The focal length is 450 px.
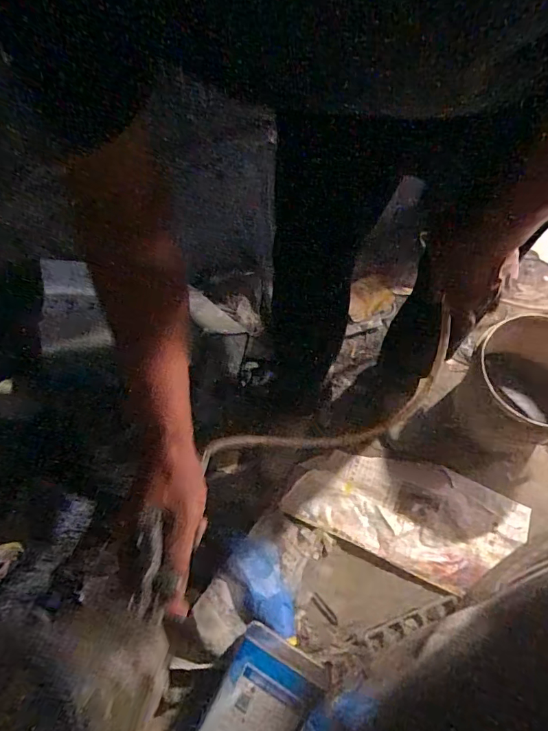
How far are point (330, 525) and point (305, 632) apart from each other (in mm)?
219

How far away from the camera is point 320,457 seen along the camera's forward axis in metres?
1.130

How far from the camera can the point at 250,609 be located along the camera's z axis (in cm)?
93.7

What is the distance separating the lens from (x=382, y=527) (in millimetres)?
1031

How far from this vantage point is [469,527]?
103.1 cm

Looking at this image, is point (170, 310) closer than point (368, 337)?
Yes

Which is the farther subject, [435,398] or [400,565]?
[435,398]

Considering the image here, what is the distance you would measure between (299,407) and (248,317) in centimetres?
26.9

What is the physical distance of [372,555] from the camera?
3.342 ft

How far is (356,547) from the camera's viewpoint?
1024 mm

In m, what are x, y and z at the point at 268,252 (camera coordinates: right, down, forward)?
(-0.013, -0.293, 1.178)

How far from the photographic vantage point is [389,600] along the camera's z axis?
980 millimetres

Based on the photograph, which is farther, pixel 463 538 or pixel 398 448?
pixel 398 448

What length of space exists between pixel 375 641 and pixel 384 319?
30.69 inches

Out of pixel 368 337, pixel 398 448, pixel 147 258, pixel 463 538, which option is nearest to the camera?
pixel 147 258

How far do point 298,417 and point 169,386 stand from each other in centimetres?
75.9

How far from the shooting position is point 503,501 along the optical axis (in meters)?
1.057

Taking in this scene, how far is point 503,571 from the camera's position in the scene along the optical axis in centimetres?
86.4

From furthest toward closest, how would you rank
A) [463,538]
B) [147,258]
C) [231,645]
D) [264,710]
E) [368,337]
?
1. [368,337]
2. [463,538]
3. [231,645]
4. [264,710]
5. [147,258]

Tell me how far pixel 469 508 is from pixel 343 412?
369 mm

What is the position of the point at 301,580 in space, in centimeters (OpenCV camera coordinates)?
(6.0, 46.6, 98.5)

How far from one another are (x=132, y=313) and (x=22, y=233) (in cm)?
12.2

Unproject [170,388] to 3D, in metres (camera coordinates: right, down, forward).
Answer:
(-0.101, 0.022, 0.442)
